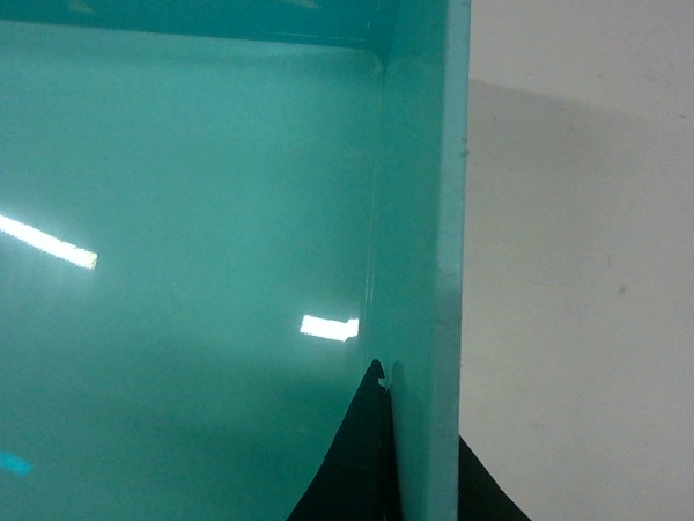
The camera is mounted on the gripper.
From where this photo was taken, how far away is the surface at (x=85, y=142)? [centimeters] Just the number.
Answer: 17.2
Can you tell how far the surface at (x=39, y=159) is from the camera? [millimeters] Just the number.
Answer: 171
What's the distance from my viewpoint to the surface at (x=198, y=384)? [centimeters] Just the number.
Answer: 15.2
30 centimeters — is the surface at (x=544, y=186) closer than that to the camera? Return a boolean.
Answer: true
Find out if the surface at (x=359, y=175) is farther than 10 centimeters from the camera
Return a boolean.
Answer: true
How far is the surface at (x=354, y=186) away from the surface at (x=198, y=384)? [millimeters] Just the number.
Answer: 86
